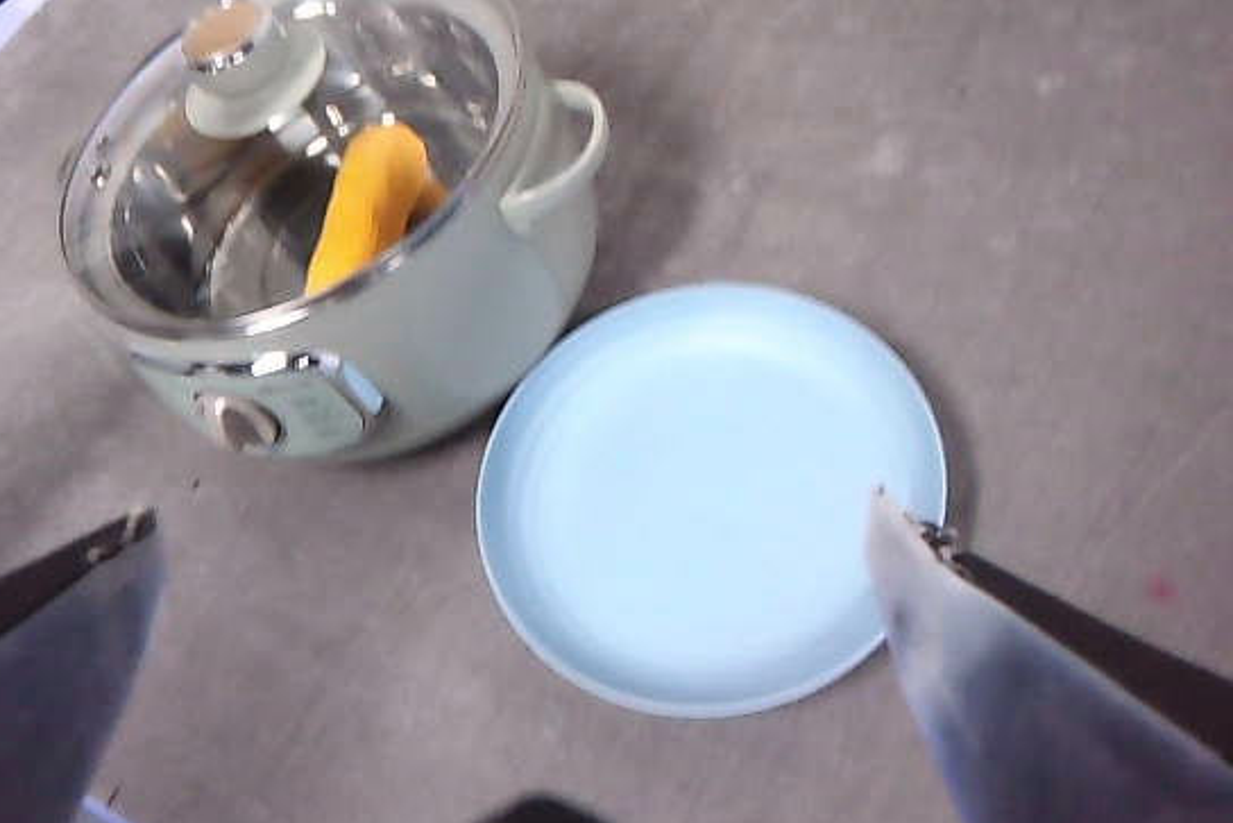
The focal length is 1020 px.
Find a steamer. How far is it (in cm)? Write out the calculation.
Location: (443, 320)
Opposite edges: (152, 388), (522, 41)
Apparent size = √((522 − 152)² + (388 − 41)²) = 507 px
Actual size ≈ 22.9 cm
Distance = focal length × actual size ÷ apparent size = 1020 × 22.9 ÷ 507 = 46.1 cm
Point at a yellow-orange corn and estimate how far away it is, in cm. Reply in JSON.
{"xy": [368, 205], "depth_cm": 50.9}
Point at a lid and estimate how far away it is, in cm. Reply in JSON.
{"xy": [420, 51], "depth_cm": 53.5}
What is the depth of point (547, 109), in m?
0.451
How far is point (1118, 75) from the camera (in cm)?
50.4
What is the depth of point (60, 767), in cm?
10.4
